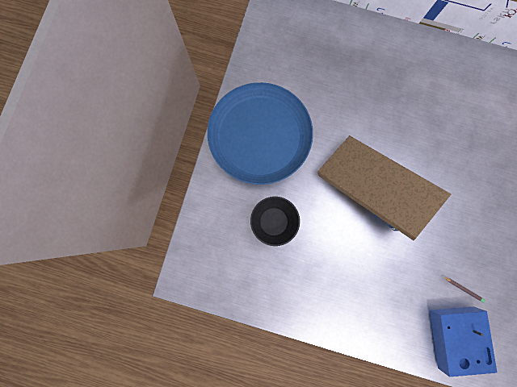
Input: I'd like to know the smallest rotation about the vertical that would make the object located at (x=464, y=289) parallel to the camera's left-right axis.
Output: 31 degrees
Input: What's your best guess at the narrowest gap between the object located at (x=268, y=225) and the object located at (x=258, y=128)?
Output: 37 mm
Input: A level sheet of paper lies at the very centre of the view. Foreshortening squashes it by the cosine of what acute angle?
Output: 7 degrees
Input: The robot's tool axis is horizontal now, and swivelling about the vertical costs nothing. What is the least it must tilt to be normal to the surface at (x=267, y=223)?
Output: 90 degrees
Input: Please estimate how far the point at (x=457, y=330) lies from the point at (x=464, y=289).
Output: 93 mm
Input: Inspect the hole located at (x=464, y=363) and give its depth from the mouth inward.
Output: 11 mm
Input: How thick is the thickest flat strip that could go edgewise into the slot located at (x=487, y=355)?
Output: 13 mm
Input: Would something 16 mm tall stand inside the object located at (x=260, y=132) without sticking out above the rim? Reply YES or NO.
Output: YES
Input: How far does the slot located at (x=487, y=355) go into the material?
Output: 9 mm
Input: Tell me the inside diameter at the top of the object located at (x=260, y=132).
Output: 233 mm
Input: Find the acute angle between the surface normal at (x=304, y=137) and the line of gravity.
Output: 38 degrees
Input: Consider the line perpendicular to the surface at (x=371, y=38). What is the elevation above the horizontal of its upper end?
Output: 90 degrees
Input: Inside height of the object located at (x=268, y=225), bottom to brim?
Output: 45 mm
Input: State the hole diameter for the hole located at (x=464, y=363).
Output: 21 mm
